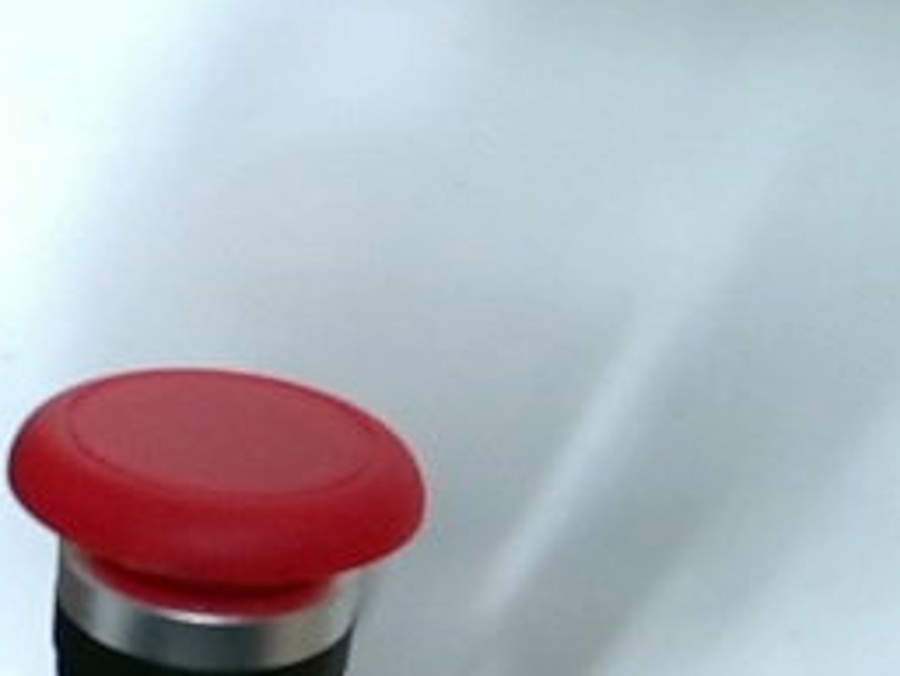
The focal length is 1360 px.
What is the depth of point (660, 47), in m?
0.22
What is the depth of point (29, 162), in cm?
23.4
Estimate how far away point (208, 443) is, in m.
0.14
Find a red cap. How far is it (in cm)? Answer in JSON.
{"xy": [218, 492], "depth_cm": 12.6}
